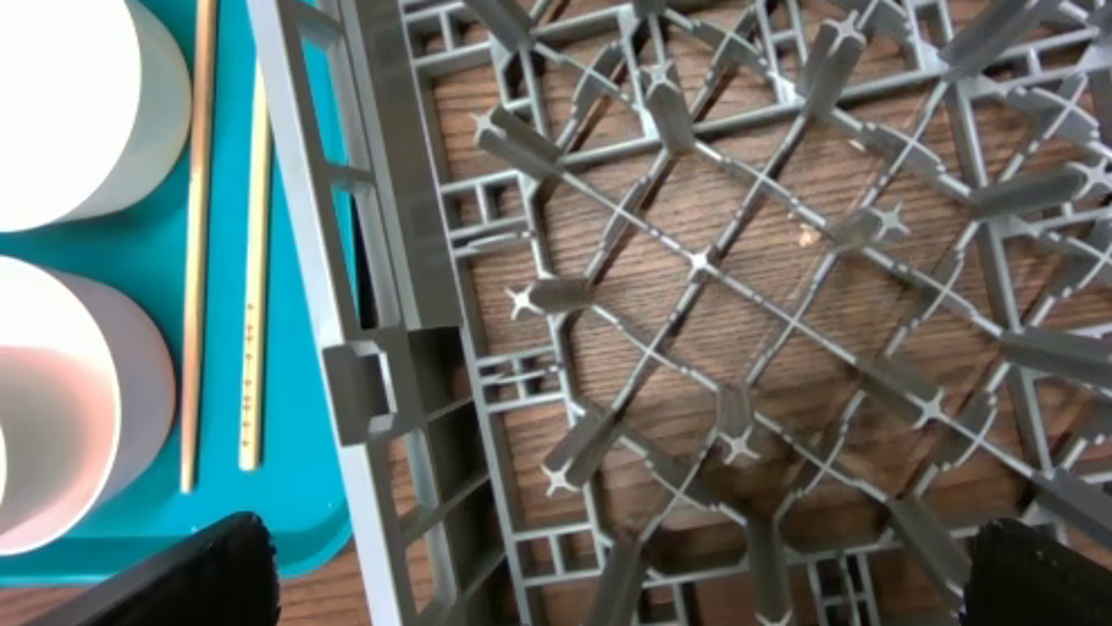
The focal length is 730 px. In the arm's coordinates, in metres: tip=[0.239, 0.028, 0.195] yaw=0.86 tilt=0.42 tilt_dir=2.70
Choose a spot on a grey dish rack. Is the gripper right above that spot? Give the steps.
Grey dish rack: pixel (809, 271)
Spot straight below the gripper: (680, 366)
Gap right in the picture ≈ 0.050 m
Gap up in the picture ≈ 0.037 m
Picture right, in the arm's axes = (cos(yaw), sin(yaw)) = (cos(0.86), sin(0.86)) = (0.652, 0.758)
Picture up, in the arm's axes = (-sin(yaw), cos(yaw)) = (-0.758, 0.652)
Move = gap right * picture right + gap up * picture up = 0.050 * (0.652, 0.758) + 0.037 * (-0.758, 0.652) = (0.005, 0.062) m
New position = tip + move = (0.239, 0.028) + (0.005, 0.062) = (0.244, 0.090) m
Length of the move = sqrt(0.005^2 + 0.062^2) = 0.062 m
Lined up (within 0.02 m)? 0.062 >= 0.02, so no
